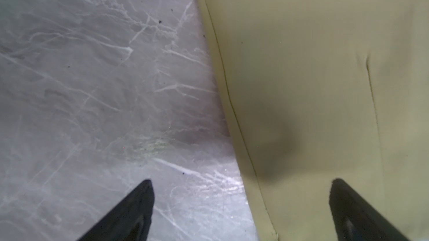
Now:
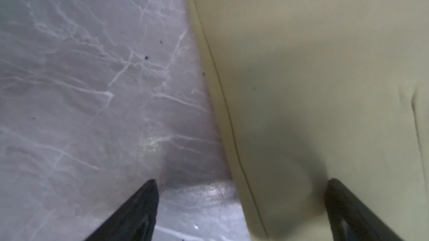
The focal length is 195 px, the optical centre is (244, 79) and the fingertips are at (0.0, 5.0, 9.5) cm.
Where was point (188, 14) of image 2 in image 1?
out of view
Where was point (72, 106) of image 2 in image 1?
[99, 58]
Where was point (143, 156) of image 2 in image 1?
[154, 100]
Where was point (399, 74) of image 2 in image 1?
[354, 41]
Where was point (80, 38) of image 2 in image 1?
[110, 4]
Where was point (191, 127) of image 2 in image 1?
[193, 78]
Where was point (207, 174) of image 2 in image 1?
[204, 117]
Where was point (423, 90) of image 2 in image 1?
[374, 54]
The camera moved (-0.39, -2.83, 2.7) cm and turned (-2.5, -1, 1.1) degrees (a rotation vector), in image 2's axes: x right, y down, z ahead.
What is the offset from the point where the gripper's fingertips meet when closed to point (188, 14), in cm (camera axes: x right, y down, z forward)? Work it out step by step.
Same point in image 1: out of view, so can't triangulate
Depth by eye: about 9.3 cm
Right of the camera: about -2.6 cm
Down from the camera: about -2.9 cm
From the fingertips = (right, down, depth) - fingertips = (-2.6, -2.9, 9.3) - (0.0, 5.0, 9.5) = (-2.6, -7.9, -0.2) cm
Between the fingers? no
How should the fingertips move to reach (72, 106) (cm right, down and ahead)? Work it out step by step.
Same point in image 1: (99, 58)
Lens distortion: small
With the camera's turn undone = (99, 58) rotated by (2.5, 1, -1.1) degrees = (103, 52)
Shift in y = 52 - 106 = -54 px
Pixels from centre = 52 - 79 = -27 px
Depth = (focal length * move down - pixels from centre * move ahead) / shift = (195 * (-2.83) - (-27) * 2.7) / (-54) = (-551.85 - (-72.9)) / (-54) = -478.95 / (-54) = 8.9 cm
Right of the camera = (x - centre x) * depth / focal length = (72 - 244) * 8.9 / 195 = -7.9 cm
Down from the camera = (y - centre y) * depth / focal length = (106 - 79) * 8.9 / 195 = 1.2 cm
From the fingertips = (right, down, depth) - fingertips = (-7.9, 1.2, 8.9) - (0.0, 5.0, 9.5) = (-7.9, -3.8, -0.6) cm
Between the fingers? no
